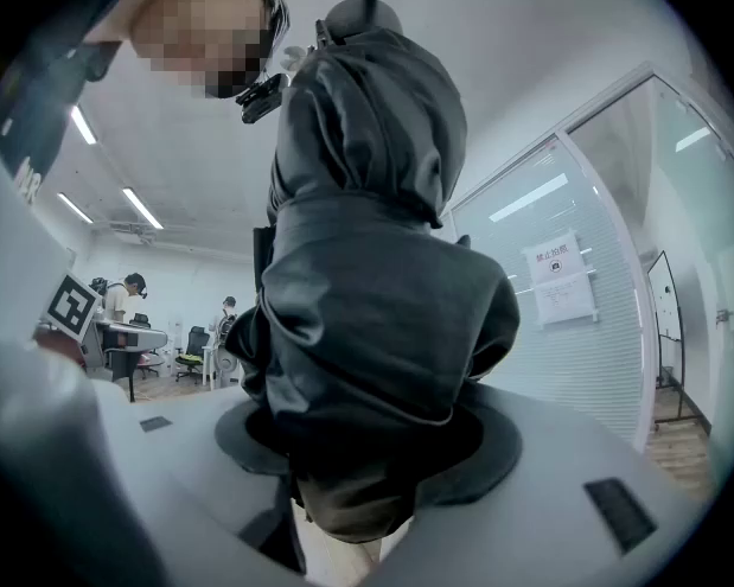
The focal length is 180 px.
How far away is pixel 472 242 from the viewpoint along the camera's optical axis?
3.831 ft

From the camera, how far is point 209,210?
2799 mm

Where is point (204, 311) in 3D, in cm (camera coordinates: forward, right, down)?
(287.7, -324.9, 37.8)

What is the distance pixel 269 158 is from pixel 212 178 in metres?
1.226

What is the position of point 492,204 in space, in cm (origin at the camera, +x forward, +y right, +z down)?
(100.5, 86.2, -60.5)

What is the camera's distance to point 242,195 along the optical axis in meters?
2.636

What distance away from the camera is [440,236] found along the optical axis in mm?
1475

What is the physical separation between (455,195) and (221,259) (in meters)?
4.496

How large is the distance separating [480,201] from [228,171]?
11.722 feet

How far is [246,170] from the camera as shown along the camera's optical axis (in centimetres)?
222.3

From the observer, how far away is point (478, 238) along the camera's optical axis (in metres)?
1.120

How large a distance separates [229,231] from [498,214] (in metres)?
4.435

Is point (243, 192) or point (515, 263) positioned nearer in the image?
point (515, 263)

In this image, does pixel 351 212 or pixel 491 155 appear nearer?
pixel 351 212

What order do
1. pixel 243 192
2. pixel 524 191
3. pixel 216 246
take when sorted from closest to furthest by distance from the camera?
pixel 524 191, pixel 243 192, pixel 216 246

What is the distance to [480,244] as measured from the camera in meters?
1.103

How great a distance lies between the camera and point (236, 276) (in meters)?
3.386

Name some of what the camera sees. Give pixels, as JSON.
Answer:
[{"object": "umbrella", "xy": [365, 286]}]
